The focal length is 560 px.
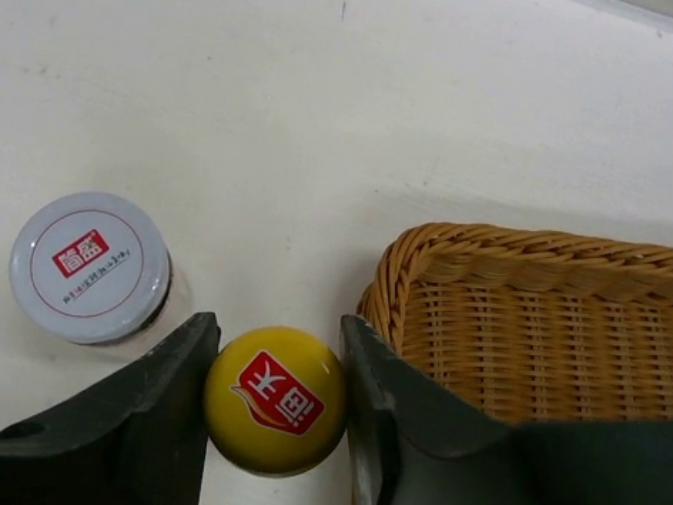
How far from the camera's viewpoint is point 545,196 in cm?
36.5

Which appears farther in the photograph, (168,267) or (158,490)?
(168,267)

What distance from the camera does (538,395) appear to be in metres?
0.319

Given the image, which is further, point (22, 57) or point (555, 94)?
point (555, 94)

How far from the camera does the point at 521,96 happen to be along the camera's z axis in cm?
38.4

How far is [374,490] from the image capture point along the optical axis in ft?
0.260

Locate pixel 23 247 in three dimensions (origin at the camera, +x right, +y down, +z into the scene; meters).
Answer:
(-0.124, -0.002, 0.211)

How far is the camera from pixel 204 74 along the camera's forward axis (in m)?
0.351

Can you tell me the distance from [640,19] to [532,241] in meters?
0.244

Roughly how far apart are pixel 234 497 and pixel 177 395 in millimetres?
216

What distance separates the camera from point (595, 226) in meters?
0.364

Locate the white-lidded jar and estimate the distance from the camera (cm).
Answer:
(90,268), 21.4 cm

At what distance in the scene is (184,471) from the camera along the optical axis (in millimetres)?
102

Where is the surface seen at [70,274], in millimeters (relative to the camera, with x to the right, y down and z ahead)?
(-105, 9, 212)

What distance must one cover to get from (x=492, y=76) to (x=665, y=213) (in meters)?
0.143

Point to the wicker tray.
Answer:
(563,330)

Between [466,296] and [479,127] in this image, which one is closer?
[466,296]

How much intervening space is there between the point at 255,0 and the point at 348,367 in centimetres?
32.4

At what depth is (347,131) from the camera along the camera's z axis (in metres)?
0.355
